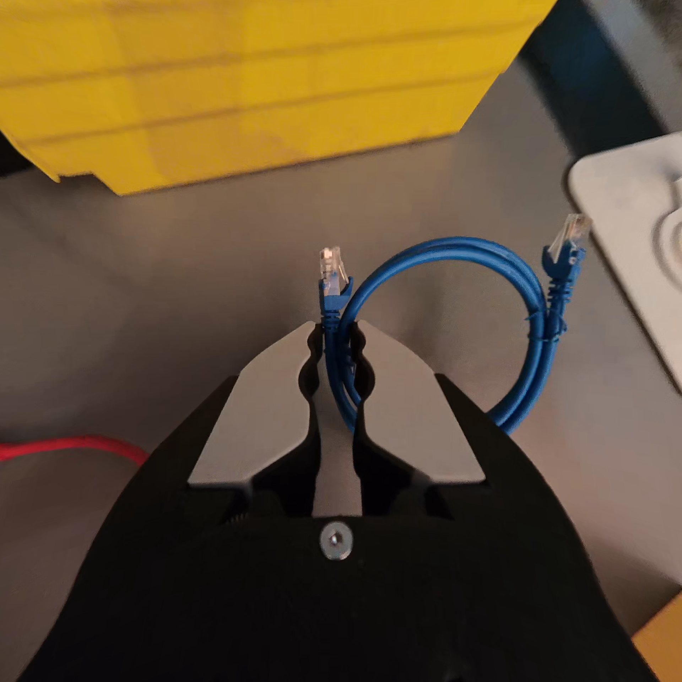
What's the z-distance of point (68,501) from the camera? 155 millimetres
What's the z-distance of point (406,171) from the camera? 229 millimetres
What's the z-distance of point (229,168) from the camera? 199 millimetres
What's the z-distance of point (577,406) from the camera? 206 millimetres
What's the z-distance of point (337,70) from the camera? 154 millimetres
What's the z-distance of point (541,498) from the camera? 60 millimetres
